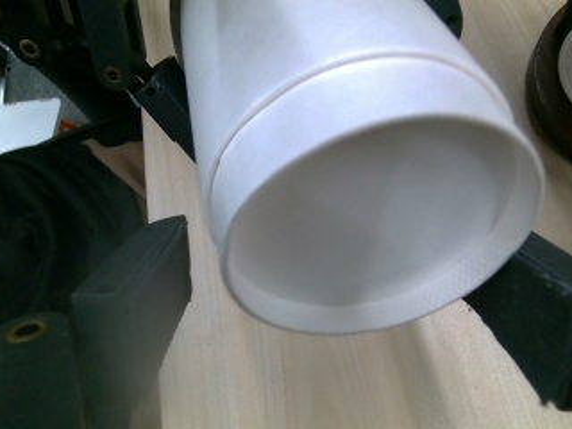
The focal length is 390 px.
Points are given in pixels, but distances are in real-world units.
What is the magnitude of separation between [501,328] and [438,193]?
0.127ft

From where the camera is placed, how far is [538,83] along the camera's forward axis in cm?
16.9

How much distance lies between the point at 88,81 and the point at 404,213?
416 millimetres

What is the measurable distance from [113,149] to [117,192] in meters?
0.051

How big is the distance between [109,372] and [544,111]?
7.47 inches

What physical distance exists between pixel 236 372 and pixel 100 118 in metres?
0.361

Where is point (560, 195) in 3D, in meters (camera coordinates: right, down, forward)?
(0.117, -0.008, 0.163)

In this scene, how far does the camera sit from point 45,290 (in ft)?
0.782

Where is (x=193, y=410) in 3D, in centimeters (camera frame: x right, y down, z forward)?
(-4.0, 8.5, 16.8)

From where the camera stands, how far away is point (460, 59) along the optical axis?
6.0 cm

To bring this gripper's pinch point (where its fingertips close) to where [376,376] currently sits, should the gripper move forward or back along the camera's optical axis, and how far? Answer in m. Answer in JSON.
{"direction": "forward", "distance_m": 0.047}

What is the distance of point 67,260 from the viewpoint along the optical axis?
252mm

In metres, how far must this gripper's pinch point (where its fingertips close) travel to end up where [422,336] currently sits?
0.079

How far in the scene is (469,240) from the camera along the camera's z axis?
7.1cm

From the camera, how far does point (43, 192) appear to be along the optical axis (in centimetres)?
27.8

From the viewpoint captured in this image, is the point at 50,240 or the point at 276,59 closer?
the point at 276,59

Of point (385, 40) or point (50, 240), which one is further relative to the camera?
point (50, 240)

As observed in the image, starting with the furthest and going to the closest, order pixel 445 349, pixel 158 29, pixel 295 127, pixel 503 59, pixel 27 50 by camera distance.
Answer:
pixel 158 29 → pixel 503 59 → pixel 445 349 → pixel 27 50 → pixel 295 127

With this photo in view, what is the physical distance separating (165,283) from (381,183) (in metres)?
0.045

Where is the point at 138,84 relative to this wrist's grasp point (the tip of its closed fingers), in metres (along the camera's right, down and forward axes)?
(-0.055, -0.046, 0.005)

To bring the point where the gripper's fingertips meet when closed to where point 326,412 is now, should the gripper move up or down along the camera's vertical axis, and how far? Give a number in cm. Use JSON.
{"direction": "down", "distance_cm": 7.5}

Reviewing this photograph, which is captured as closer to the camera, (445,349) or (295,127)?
(295,127)

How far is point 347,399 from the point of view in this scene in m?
0.159

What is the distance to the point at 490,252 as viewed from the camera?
71 mm

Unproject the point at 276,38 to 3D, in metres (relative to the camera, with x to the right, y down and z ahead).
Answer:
(-0.002, -0.030, 0.065)

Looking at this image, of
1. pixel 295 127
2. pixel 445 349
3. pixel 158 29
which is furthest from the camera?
pixel 158 29

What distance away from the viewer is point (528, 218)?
69 mm
